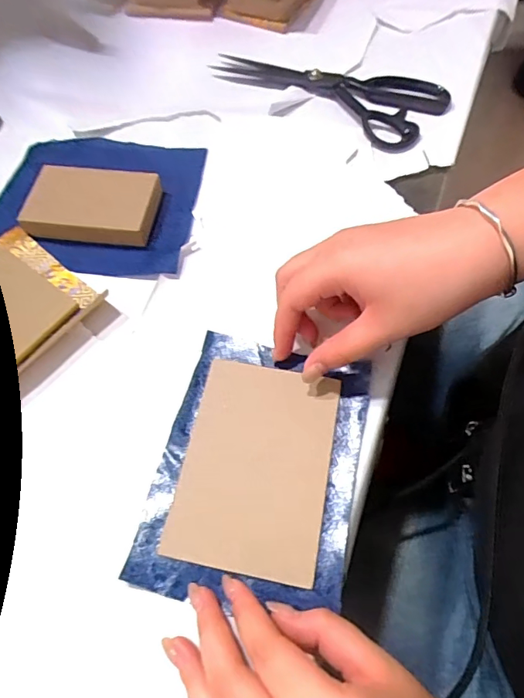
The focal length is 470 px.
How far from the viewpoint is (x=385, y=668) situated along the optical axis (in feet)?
0.774

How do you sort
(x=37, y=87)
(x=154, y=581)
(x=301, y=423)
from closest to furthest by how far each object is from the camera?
(x=154, y=581), (x=301, y=423), (x=37, y=87)

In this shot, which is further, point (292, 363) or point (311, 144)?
point (311, 144)

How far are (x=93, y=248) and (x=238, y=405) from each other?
19.6cm

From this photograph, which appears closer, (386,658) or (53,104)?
(386,658)

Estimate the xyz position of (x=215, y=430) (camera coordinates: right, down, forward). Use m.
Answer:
(-0.032, 0.055, 0.319)

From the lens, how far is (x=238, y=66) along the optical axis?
493mm

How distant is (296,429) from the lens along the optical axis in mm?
319

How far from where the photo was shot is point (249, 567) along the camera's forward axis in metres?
0.282

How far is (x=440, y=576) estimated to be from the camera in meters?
0.409

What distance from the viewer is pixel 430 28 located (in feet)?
1.796

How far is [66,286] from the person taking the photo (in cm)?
38.6

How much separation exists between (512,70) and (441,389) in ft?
5.237

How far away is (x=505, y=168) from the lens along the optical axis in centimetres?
150.4

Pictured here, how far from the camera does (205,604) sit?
263 mm

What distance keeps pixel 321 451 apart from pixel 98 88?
455 mm

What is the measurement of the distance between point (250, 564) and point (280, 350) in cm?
14.0

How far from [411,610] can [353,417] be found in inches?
8.15

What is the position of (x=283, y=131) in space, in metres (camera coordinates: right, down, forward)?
(0.021, -0.212, 0.460)

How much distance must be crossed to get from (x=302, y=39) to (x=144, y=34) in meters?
0.187

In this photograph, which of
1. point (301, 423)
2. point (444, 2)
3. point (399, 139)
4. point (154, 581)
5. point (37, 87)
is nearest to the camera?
point (154, 581)

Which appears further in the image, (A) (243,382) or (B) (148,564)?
(A) (243,382)

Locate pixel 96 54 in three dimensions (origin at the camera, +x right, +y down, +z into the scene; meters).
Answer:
(-0.190, -0.338, 0.541)
